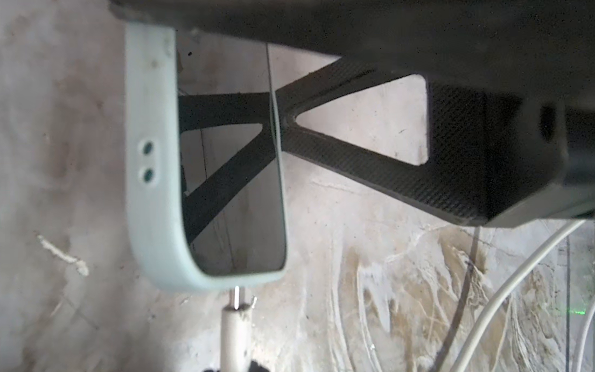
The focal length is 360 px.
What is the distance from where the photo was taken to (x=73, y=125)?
0.10 m

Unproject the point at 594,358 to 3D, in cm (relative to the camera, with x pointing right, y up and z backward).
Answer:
(21.0, -11.7, -30.4)

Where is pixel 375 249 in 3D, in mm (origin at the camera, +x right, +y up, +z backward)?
(35, -29, -182)

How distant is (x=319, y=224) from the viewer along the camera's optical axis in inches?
6.40

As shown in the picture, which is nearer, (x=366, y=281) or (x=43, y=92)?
(x=43, y=92)

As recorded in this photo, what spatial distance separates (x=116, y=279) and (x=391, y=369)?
12.5 centimetres

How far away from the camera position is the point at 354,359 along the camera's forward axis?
0.16 metres

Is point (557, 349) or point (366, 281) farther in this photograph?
point (557, 349)

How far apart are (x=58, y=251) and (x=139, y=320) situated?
0.03 metres

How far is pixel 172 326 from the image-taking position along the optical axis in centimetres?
11.0

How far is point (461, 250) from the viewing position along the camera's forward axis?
22.9cm

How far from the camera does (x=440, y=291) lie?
20.5 cm

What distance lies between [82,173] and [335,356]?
0.379ft

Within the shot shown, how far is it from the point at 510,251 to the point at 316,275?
17.2 centimetres

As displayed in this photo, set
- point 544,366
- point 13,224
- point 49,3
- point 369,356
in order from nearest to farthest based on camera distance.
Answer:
1. point 13,224
2. point 49,3
3. point 369,356
4. point 544,366

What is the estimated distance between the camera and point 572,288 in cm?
31.2

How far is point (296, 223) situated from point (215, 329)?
0.174 feet

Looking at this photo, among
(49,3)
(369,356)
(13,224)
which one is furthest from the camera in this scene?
(369,356)

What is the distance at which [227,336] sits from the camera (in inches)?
3.23

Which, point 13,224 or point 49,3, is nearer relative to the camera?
point 13,224

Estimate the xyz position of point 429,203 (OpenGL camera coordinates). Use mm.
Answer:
(38, -5, -116)

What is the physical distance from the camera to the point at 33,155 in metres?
0.10

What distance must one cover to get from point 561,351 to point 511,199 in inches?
9.35
